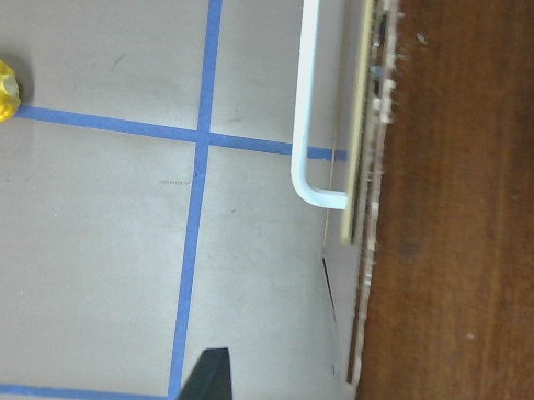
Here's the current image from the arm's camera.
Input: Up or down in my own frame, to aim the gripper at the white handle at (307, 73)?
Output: up
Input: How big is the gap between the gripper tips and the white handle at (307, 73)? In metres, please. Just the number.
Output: 0.179
